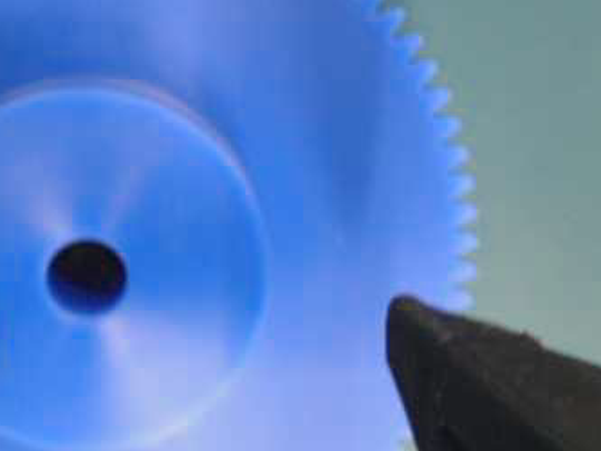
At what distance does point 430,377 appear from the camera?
0.15 meters

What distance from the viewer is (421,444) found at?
0.16 m

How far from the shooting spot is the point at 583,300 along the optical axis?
0.18m

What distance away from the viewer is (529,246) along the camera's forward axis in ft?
0.60

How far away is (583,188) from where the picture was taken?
183mm

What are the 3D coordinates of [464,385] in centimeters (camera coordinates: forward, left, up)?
(13.6, -1.9, -1.9)

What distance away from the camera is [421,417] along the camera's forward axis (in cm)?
15.6

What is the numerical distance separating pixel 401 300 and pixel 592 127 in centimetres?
4.5

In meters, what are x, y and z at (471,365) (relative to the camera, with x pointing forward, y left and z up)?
(0.133, -0.020, -0.016)

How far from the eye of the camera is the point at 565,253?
0.604ft

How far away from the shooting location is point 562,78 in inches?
7.10

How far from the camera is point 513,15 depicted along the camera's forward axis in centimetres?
17.8

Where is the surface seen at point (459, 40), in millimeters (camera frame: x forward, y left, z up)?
(177, -24, 28)
